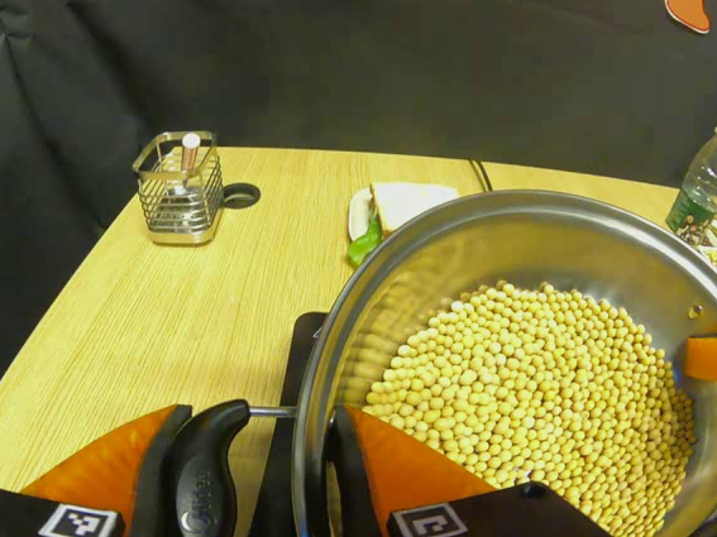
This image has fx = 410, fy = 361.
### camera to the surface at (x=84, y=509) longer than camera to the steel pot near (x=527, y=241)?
Nope

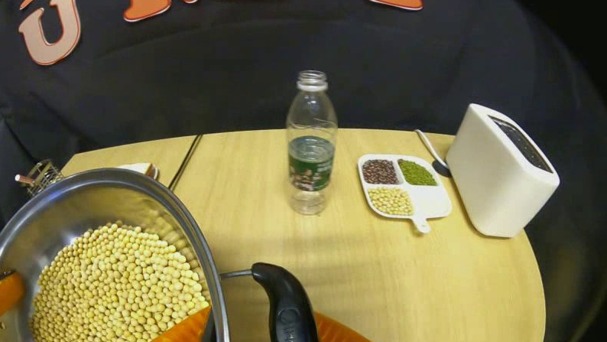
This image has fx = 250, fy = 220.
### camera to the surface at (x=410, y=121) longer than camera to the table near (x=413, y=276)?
Yep

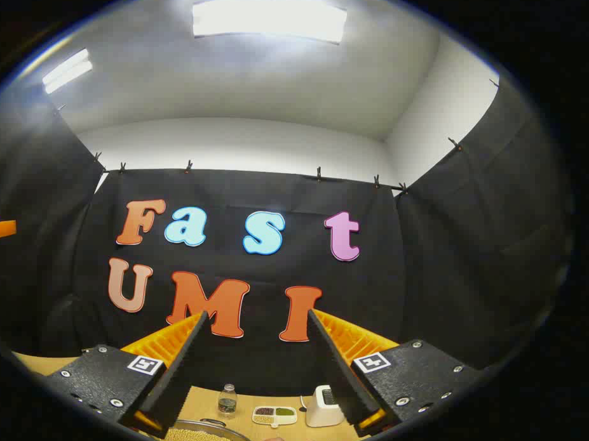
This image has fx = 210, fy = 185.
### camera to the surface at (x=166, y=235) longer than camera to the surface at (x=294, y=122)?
Nope

